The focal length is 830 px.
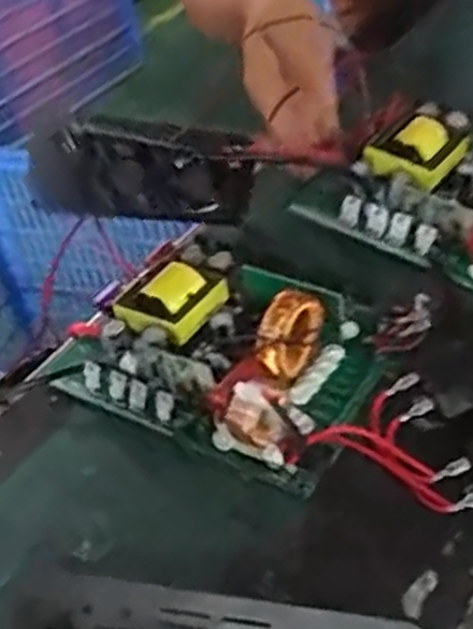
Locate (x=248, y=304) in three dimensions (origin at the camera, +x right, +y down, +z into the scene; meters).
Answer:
(0.007, -0.005, 0.452)

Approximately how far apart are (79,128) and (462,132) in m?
0.219

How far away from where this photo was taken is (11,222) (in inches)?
54.55

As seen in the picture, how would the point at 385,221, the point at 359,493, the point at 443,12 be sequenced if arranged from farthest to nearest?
the point at 443,12, the point at 385,221, the point at 359,493

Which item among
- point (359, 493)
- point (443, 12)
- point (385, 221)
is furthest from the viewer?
point (443, 12)

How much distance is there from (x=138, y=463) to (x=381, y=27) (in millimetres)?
615

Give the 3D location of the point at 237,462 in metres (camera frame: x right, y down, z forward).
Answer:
(0.001, 0.069, 0.384)

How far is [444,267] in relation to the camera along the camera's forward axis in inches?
17.87

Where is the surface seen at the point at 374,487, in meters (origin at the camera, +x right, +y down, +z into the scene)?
(0.061, 0.077, 0.358)

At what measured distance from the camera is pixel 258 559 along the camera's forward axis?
1.150ft

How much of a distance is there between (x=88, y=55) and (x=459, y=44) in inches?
56.52

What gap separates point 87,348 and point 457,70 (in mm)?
529

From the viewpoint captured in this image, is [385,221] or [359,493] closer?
[359,493]

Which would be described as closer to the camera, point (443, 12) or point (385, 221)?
point (385, 221)

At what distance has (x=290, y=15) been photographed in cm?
51.5

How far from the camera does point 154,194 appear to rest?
0.478 meters

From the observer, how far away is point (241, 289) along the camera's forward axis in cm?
45.2

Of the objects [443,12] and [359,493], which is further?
[443,12]

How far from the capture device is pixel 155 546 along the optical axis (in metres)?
0.365

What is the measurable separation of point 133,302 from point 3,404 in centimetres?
8.9

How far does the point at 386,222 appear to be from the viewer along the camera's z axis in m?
0.464

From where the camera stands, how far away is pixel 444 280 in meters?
0.451

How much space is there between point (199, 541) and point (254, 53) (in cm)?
32.2
